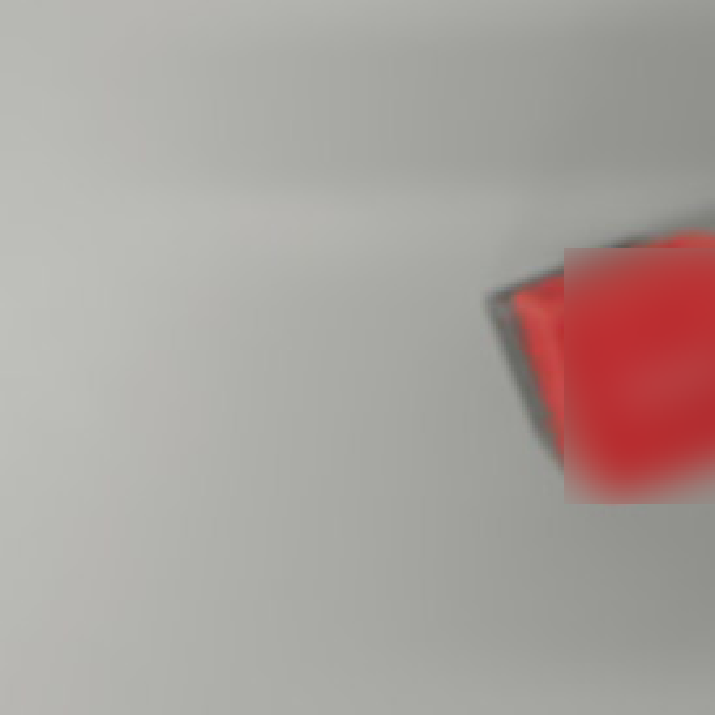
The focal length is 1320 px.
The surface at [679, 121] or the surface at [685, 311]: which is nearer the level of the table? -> It's the surface at [679, 121].
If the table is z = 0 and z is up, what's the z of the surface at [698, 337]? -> It's 10.6 centimeters up.
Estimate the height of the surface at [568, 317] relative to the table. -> It's 10.5 centimeters up.
